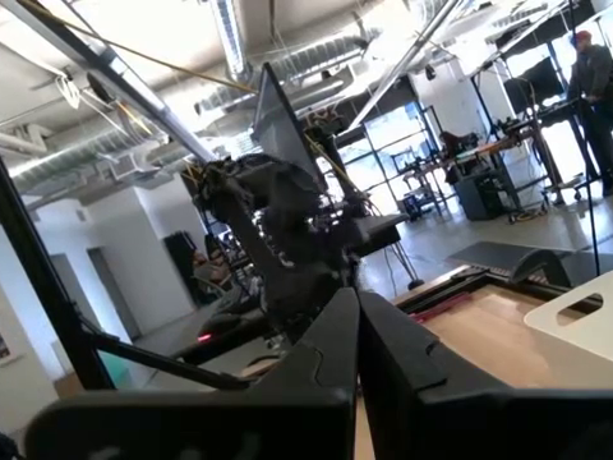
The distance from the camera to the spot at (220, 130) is 17ft.
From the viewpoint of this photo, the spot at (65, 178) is 16ft away.
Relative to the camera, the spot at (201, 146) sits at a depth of 16ft.
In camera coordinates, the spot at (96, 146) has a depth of 15ft.
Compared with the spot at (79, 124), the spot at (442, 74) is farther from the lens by 3ft.
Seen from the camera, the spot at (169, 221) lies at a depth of 18ft.
